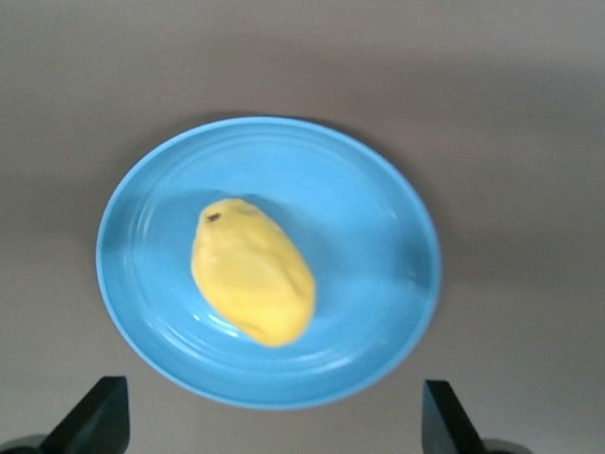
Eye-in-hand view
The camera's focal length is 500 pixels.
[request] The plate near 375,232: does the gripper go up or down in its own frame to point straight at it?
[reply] up
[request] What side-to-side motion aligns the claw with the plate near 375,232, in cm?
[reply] right 4.7
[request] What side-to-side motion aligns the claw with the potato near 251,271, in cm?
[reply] left 1.9
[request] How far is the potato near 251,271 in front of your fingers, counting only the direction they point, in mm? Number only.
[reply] 89
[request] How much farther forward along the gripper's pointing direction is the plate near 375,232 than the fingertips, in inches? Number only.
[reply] 5.0
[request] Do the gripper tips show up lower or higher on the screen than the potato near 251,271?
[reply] lower
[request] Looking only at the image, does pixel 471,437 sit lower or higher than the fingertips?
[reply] lower
